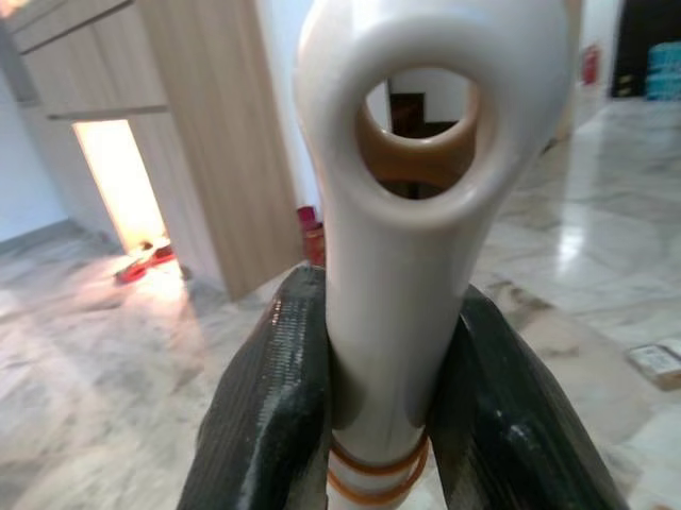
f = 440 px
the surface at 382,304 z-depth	2 inches
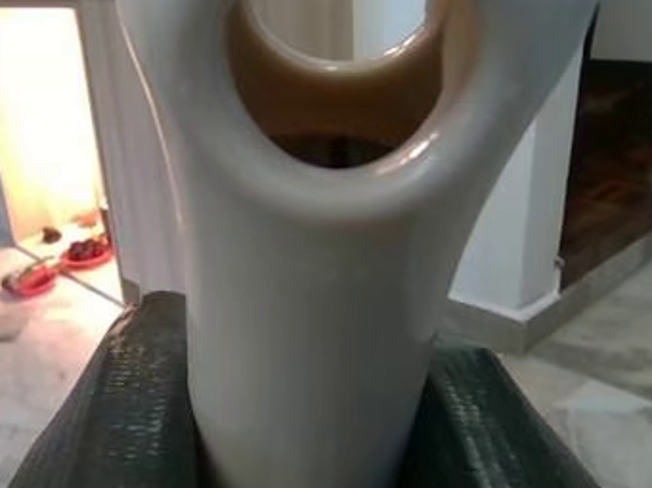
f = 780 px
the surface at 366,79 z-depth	3 inches
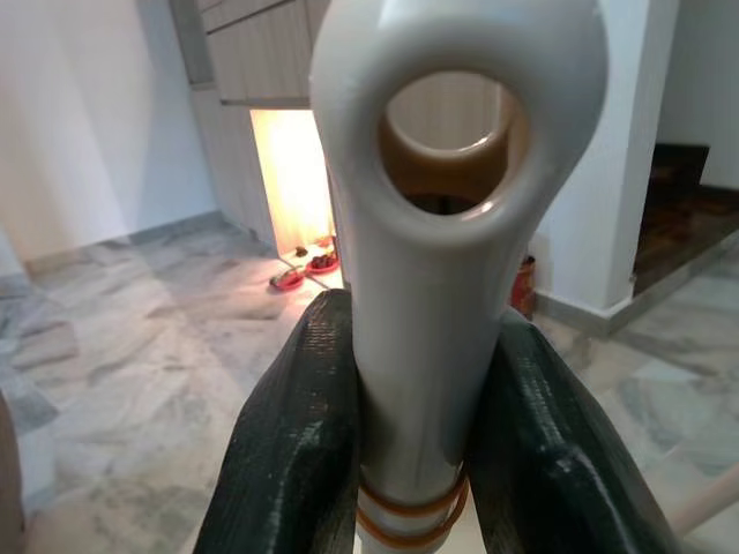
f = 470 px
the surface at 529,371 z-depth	3 inches
